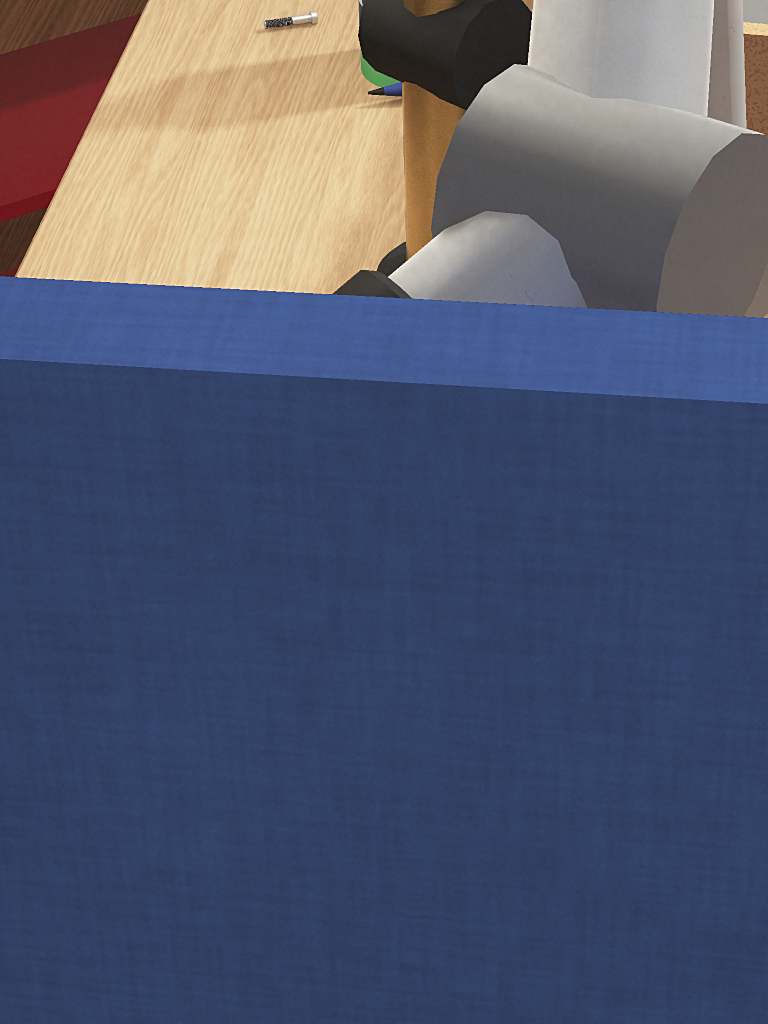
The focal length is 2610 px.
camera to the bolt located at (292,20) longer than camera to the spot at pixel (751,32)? yes
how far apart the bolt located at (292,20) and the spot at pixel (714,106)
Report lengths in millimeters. 493
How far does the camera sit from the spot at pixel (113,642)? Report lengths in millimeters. 371
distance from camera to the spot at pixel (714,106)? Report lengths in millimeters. 1021
